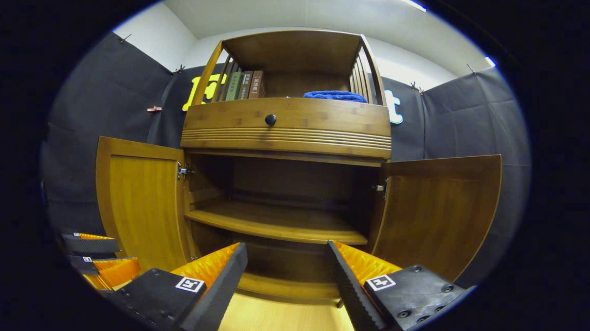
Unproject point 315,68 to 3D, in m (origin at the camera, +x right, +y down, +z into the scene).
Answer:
(0.118, -0.581, 0.730)

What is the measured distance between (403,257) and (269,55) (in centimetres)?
92.2

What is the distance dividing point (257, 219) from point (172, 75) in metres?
1.290

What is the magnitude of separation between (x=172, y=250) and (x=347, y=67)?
44.67 inches

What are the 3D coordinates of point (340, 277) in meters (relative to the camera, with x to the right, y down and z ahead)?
(0.034, 0.090, 0.090)

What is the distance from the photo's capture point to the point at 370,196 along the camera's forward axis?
0.405 meters

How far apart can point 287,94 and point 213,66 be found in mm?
432

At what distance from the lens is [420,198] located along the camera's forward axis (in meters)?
0.205

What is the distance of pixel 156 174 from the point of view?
30.7cm

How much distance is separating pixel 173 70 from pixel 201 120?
1.073m

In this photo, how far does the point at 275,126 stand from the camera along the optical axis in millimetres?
367

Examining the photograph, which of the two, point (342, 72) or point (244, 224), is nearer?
point (244, 224)

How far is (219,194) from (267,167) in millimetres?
265

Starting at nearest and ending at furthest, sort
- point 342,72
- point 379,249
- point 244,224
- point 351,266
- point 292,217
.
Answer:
point 351,266, point 379,249, point 244,224, point 292,217, point 342,72

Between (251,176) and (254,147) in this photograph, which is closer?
(254,147)

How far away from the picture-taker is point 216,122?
379 millimetres

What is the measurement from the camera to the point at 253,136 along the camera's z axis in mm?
368

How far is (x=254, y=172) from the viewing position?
2.536 feet

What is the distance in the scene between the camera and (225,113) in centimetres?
38.0

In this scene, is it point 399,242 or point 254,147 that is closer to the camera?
point 399,242

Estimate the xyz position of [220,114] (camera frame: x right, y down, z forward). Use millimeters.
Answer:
(-191, -151, 381)

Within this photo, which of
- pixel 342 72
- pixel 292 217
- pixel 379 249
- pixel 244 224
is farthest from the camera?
pixel 342 72

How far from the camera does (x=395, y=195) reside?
0.280m
